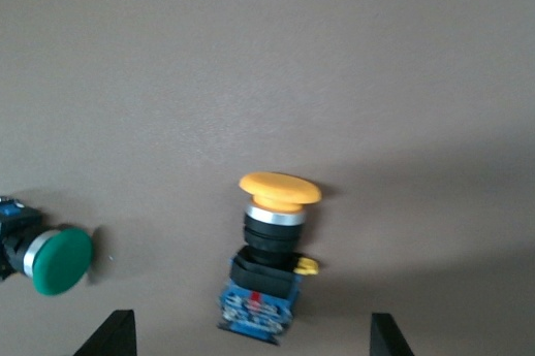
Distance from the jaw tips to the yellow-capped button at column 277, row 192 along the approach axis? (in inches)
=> Close to 1.1 inches.
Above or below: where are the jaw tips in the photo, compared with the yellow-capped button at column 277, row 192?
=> The jaw tips appear below the yellow-capped button at column 277, row 192 in the photo.
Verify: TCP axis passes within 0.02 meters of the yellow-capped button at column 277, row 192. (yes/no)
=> no
